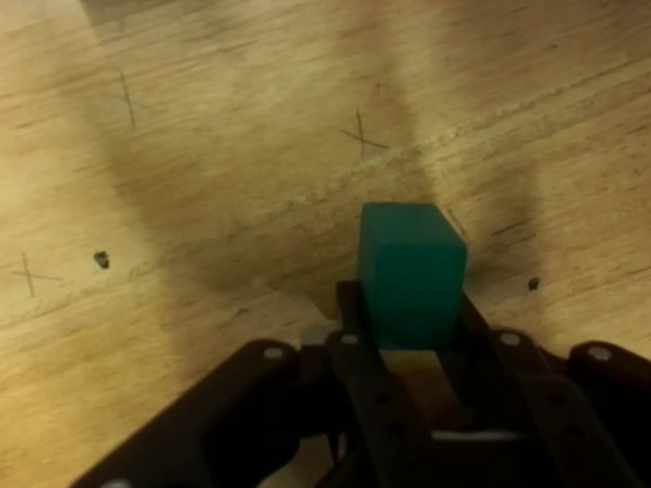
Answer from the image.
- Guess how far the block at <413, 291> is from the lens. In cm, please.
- 14.1 centimetres
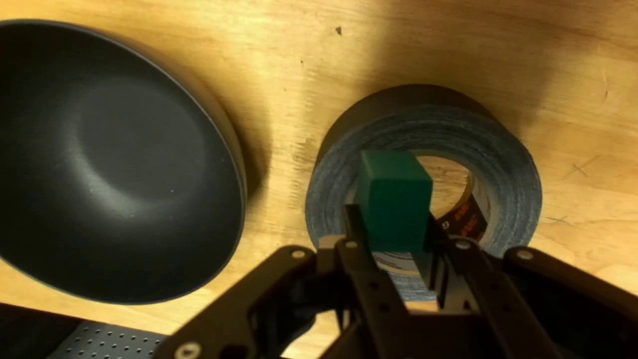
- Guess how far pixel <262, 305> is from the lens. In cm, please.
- 9.4 centimetres
